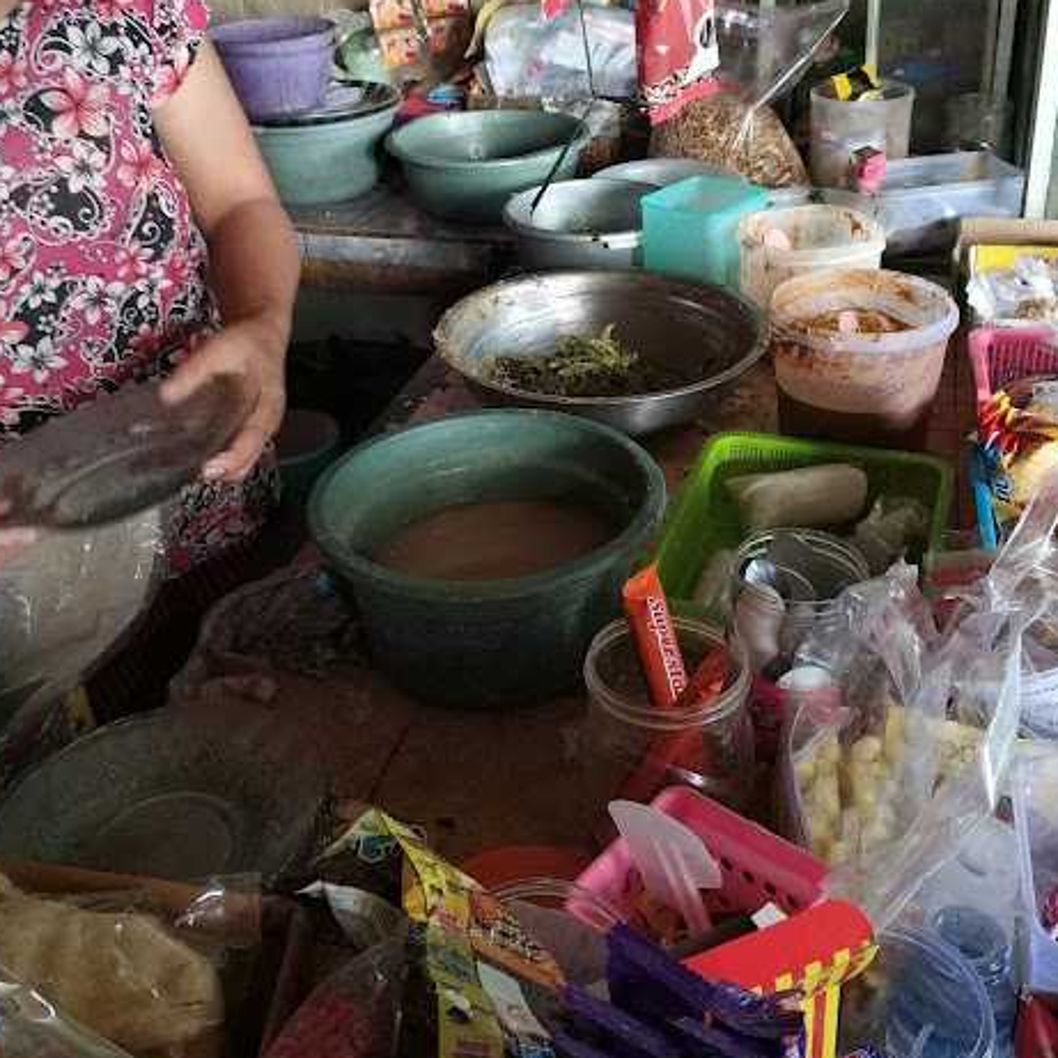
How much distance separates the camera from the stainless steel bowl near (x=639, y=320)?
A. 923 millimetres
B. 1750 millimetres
B
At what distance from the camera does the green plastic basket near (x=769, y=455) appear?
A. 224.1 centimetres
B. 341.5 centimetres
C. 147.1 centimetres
C
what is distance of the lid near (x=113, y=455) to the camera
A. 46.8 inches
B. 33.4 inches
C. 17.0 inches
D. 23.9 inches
A
